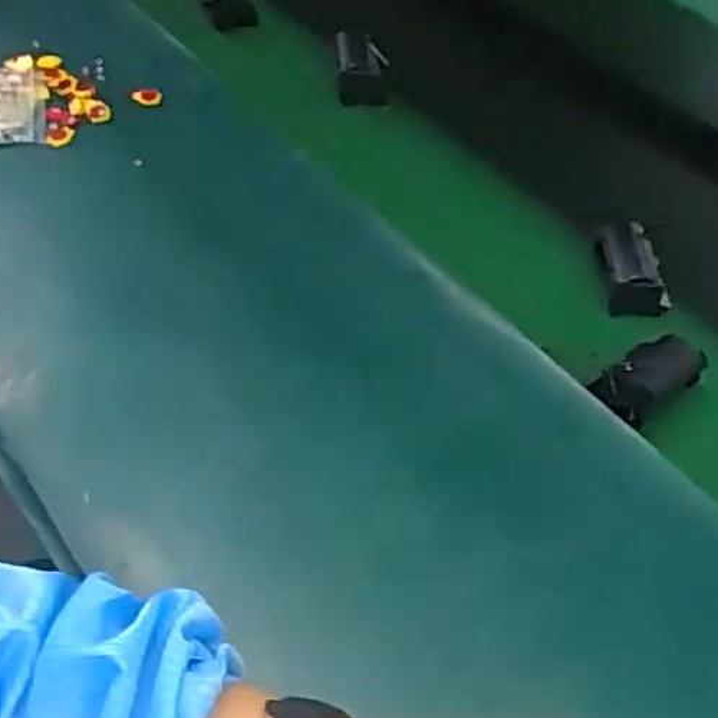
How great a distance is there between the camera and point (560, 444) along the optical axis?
0.572 meters

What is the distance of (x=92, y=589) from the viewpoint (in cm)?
38.7

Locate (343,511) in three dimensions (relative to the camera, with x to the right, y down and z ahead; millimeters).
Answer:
(-10, 99, 566)

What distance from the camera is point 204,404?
24.80 inches

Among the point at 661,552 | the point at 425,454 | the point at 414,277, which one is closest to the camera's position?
the point at 661,552

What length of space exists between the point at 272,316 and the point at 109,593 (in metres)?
0.340

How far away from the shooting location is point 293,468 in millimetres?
593

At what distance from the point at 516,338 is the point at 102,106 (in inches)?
18.33

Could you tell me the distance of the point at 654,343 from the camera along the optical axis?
0.643m

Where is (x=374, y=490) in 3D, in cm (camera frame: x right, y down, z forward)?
(1.0, 8.6, 57.4)

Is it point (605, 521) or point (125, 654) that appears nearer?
point (125, 654)

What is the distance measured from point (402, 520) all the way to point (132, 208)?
1.318ft

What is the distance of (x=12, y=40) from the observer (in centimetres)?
92.7

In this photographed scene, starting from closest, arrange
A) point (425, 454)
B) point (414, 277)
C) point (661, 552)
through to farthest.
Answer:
point (661, 552), point (425, 454), point (414, 277)

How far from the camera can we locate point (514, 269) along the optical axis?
72.6cm

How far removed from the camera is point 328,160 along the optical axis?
31.33 inches

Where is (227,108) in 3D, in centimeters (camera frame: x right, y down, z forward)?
(-12.6, -23.8, 85.5)

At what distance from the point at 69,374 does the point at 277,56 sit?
0.445 metres

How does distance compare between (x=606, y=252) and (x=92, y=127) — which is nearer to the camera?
(x=606, y=252)

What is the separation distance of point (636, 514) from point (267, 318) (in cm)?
31.4

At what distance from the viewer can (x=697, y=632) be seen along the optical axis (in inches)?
19.93

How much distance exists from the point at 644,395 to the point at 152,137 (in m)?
0.509

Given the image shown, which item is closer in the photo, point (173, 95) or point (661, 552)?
point (661, 552)
